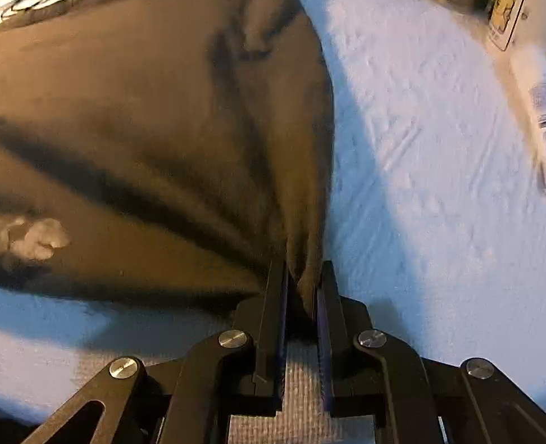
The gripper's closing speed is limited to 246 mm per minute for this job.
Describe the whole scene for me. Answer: A dark brownish-olive piece of fabric with soft folds lies on a light blue surface, with a pale patch visible at its left side. Two black gripper fingers with metal screws reach in from the bottom, at the fabric's lower edge. A few partly visible items sit along the right edge near the top.
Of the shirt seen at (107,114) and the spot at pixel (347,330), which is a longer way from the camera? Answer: the shirt seen at (107,114)
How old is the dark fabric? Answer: Can't tell from the photo.
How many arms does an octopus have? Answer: An octopus has eight arms.
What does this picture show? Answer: It shows a black gripper at the edge of a dark, folded piece of fabric on a light blue surface.
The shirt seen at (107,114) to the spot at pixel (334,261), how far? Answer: ~15.2 cm
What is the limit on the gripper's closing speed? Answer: The closing speed is limited to 246 mm per minute.
